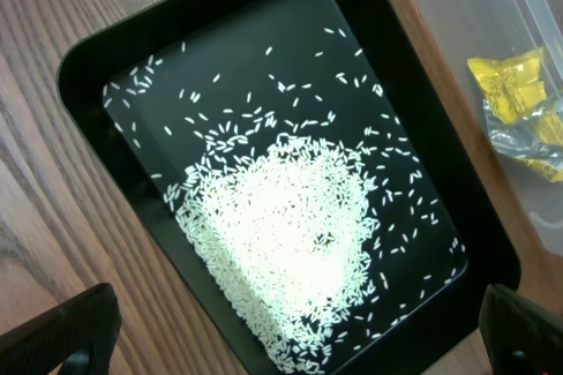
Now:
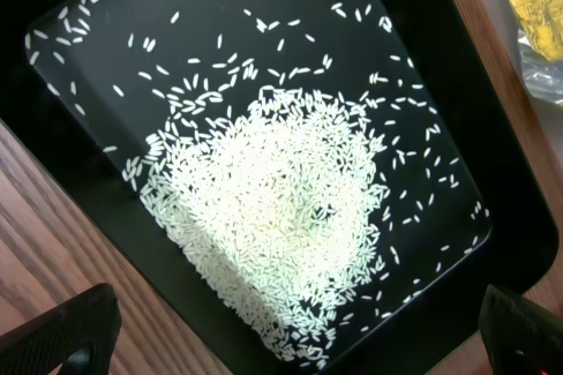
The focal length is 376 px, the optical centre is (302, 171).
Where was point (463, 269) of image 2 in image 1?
[443, 297]
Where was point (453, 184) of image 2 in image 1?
[434, 221]
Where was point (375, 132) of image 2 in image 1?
[368, 174]
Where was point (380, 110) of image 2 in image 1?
[372, 156]
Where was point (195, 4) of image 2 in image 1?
[233, 69]
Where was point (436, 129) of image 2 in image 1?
[418, 174]
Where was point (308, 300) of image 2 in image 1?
[308, 316]
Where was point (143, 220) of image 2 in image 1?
[178, 236]
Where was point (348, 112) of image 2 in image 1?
[347, 157]
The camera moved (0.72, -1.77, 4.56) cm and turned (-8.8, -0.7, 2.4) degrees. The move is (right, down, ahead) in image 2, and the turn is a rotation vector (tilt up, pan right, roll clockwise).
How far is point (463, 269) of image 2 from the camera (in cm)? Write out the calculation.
Match in image 1: (443, 297)
Lens distortion: small
Corrected for the turn = (443, 297) rotated by (8.8, 0.7, -2.4) degrees = (447, 230)
Disparity in y = 230 - 269 = -39 px
Pixels from centre = 230 - 171 = 59 px
Depth = (focal length * move down - pixels from centre * move ahead) / disparity = (376 * (-1.77) - 59 * 4.56) / (-39) = (-665.52 - 269.04) / (-39) = -934.56 / (-39) = 24.0 cm
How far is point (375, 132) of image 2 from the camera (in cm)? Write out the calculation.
Match in image 1: (368, 174)
Lens distortion: small
Corrected for the turn = (368, 174) rotated by (8.8, 0.7, -2.4) degrees = (372, 113)
Disparity in y = 113 - 132 = -19 px
Pixels from centre = 113 - 171 = -58 px
Depth = (focal length * move down - pixels from centre * move ahead) / disparity = (376 * (-1.77) - (-58) * 4.56) / (-19) = (-665.52 - (-264.48)) / (-19) = -401.04 / (-19) = 21.1 cm
